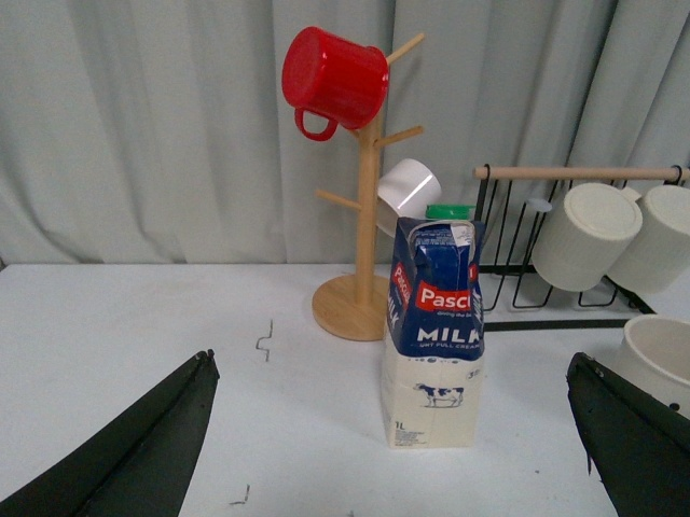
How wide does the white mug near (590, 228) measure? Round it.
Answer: approx. 8 cm
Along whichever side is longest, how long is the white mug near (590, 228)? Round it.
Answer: approx. 12 cm
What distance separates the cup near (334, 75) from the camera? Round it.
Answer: approx. 34 cm
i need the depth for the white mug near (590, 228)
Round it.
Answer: approx. 41 cm
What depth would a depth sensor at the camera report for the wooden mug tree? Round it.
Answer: approx. 52 cm
